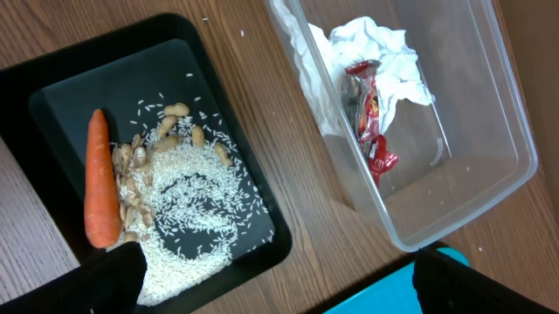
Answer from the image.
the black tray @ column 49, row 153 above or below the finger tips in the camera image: above
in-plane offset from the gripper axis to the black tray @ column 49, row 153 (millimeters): left 226 / down 45
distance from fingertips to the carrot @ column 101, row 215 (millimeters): 242
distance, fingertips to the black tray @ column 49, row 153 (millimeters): 290
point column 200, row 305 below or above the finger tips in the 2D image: below
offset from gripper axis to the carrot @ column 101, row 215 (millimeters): left 170 / down 94
